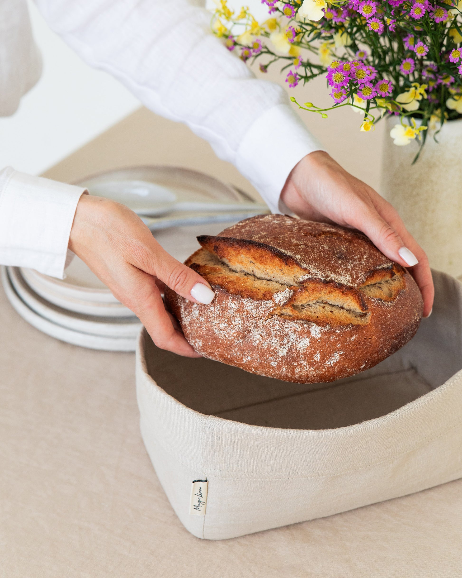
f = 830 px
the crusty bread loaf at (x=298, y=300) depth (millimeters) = 720
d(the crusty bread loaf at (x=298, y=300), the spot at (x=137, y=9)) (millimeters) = 436
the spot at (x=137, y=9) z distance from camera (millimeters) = 950
